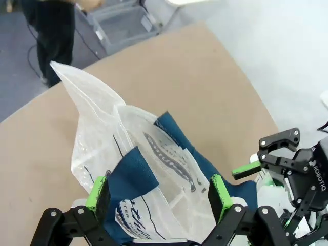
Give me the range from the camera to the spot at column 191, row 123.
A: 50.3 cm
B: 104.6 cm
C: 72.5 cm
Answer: A
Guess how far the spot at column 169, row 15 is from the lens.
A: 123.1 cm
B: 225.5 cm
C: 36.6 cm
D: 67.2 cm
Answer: A
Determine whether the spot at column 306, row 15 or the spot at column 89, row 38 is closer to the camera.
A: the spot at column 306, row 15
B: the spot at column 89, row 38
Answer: A
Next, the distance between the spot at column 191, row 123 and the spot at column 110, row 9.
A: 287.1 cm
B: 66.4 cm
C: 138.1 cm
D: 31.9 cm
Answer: C
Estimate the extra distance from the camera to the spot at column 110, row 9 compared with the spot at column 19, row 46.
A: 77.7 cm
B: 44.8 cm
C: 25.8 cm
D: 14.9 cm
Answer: C
